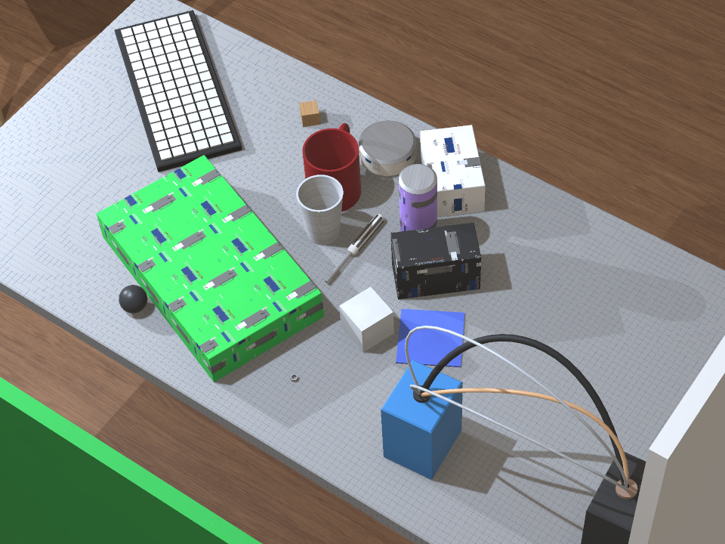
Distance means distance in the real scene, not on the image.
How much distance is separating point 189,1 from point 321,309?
5.567 feet

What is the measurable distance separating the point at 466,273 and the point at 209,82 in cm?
54.5

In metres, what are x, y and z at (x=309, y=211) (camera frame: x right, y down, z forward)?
(-0.074, -0.084, 2.195)

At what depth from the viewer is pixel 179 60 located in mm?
2474

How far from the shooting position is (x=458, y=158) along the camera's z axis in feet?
7.46

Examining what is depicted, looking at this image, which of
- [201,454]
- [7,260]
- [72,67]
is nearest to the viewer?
[7,260]

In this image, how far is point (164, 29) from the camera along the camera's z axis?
2.51 meters

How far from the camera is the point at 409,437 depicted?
1981 mm

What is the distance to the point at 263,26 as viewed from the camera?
11.932ft

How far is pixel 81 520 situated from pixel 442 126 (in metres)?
1.68

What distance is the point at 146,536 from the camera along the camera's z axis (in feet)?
6.03

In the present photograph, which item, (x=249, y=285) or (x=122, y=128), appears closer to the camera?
(x=249, y=285)

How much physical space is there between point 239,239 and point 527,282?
1.335 ft

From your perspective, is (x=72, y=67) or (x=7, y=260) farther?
(x=72, y=67)

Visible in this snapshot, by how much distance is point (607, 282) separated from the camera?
7.259 feet

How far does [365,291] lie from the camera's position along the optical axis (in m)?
2.16

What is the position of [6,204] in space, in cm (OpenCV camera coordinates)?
(-52.6, -10.0, 233.7)
